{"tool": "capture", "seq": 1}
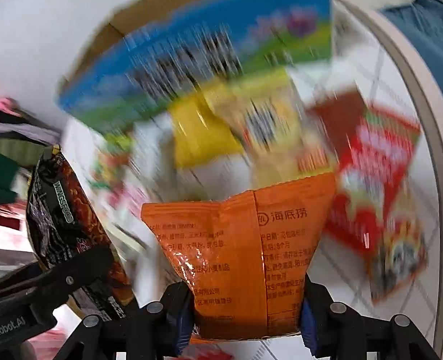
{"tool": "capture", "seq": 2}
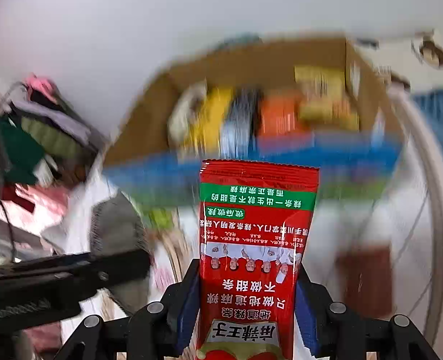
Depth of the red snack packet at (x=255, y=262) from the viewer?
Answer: 9.4cm.
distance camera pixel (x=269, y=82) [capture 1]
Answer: 23.8cm.
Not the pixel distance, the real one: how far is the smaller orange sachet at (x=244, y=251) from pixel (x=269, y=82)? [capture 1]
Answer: 21.4cm.
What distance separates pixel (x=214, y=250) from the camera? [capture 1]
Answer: 8.7cm.
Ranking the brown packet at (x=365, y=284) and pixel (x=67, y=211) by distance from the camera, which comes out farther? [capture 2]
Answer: Pixel (x=67, y=211).
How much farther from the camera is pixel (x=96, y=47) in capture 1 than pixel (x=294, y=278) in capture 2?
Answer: 20.0cm.
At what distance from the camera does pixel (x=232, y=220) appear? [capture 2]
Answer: 9.8cm.
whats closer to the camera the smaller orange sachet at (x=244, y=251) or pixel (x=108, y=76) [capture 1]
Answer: The smaller orange sachet at (x=244, y=251).
